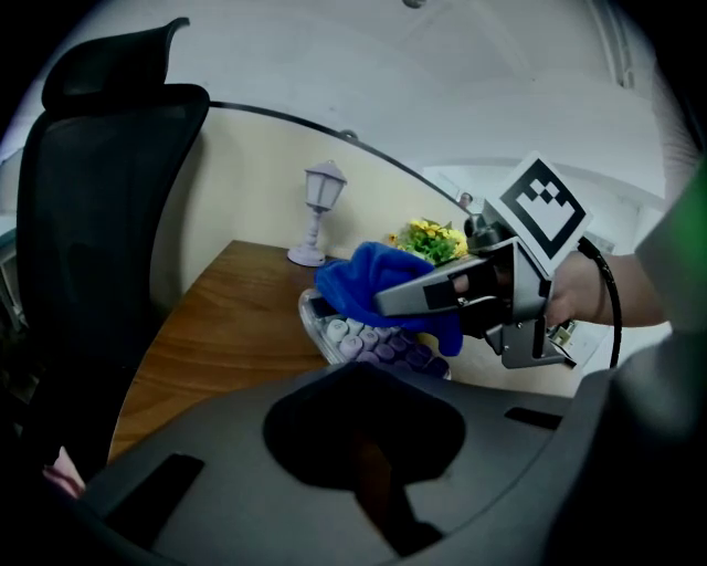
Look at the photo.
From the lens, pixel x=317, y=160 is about 29.5cm away.
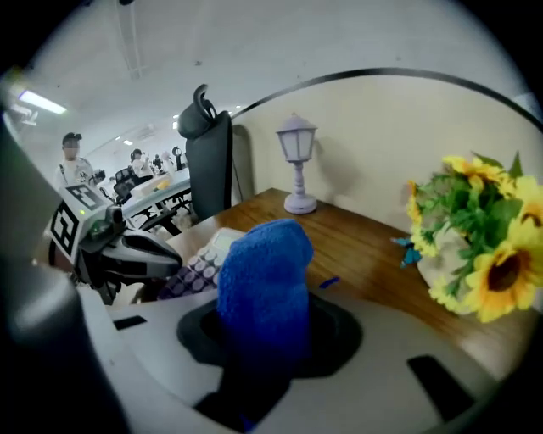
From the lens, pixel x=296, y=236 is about 10.0cm away.
